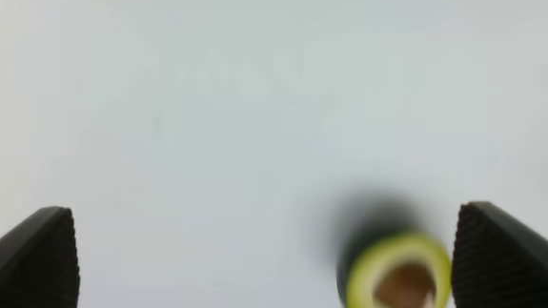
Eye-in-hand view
Query: To center the blurred avocado seen at 395,279 on the gripper's axis, what sideways and vertical motion is required in m?
Result: right 0.073 m; down 0.133 m
Query: How far ahead, along the approach direction, is the blurred avocado seen at 395,279 from the gripper fingers in m?
Result: 0.132 m
